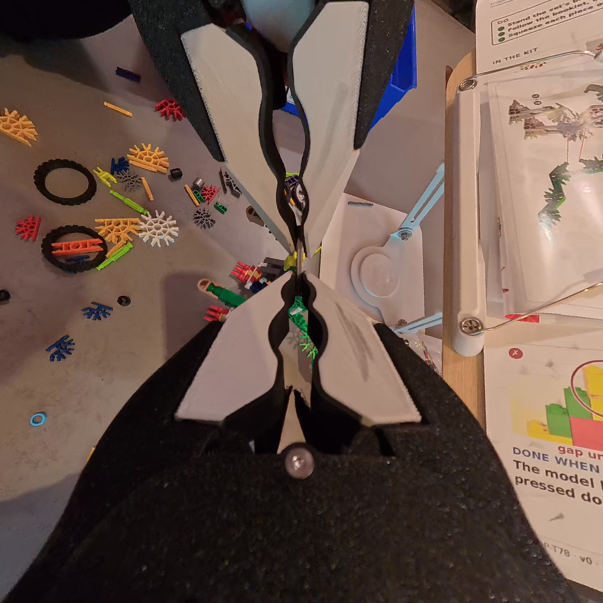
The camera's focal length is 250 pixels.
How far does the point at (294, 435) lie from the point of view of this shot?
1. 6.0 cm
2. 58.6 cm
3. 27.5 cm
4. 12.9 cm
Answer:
3.
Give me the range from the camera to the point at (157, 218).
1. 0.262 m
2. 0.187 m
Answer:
1.
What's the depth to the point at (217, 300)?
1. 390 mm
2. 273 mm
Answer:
2.
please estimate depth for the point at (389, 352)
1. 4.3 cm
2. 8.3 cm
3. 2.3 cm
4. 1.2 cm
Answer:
2.
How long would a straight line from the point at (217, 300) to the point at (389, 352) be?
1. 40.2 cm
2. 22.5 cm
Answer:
2.
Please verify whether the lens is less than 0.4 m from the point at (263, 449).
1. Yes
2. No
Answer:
1.
